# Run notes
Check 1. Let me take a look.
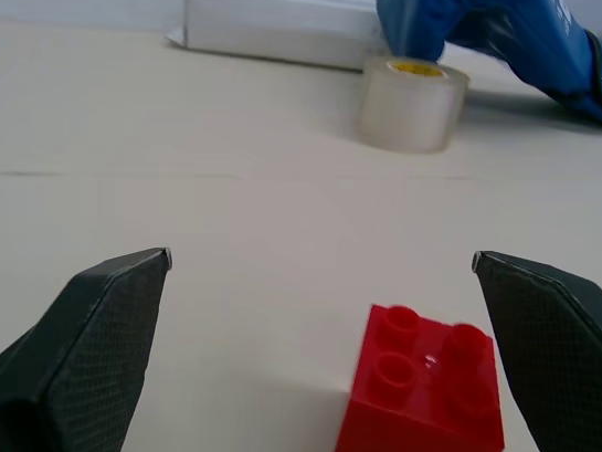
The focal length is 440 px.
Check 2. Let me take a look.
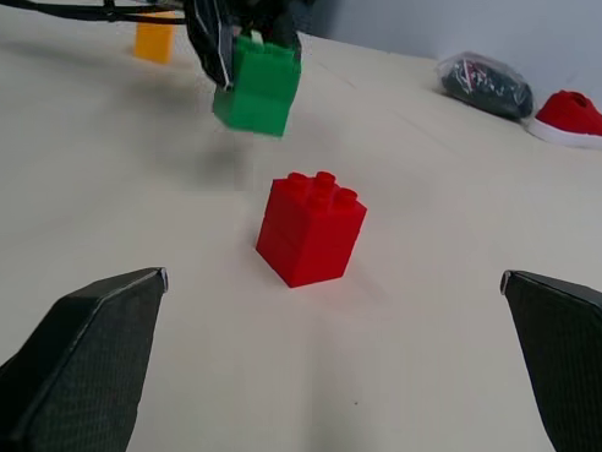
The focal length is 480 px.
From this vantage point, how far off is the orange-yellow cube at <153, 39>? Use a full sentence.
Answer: In this image, the depth of the orange-yellow cube at <153, 39> is roughly 43.8 centimeters.
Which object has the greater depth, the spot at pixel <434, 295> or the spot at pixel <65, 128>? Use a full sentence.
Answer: Comparing the spot at pixel <434, 295> with the spot at pixel <65, 128>, the object at greater depth is the spot at pixel <65, 128>.
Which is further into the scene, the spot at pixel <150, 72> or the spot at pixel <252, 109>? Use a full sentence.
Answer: From the camera's viewpoint, the farther of the spot at pixel <150, 72> and the spot at pixel <252, 109> is the spot at pixel <150, 72>.
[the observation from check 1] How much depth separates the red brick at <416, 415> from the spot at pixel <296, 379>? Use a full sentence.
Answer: The range offset of the spot at pixel <296, 379> beyond the red brick at <416, 415> is 4.1 centimeters.
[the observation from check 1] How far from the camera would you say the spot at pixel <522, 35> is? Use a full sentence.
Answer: The spot at pixel <522, 35> is at a depth of 36.9 centimeters.
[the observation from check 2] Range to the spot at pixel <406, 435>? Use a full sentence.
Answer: The camera sees the spot at pixel <406, 435> at a depth of 15.1 centimeters.
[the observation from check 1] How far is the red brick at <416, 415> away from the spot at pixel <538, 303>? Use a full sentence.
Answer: The direct distance between the red brick at <416, 415> and the spot at pixel <538, 303> works out to 3.5 centimeters.
